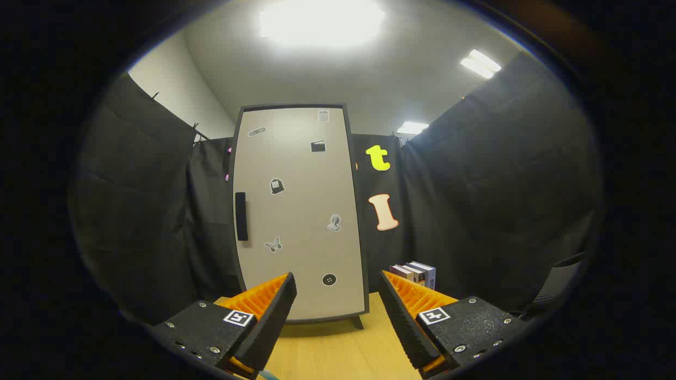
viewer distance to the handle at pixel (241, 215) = 0.394 metres.
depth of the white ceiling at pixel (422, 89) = 1.922 metres.
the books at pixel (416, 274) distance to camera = 0.480 metres.
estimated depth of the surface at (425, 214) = 1.052 metres.
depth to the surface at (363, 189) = 1.506 metres.
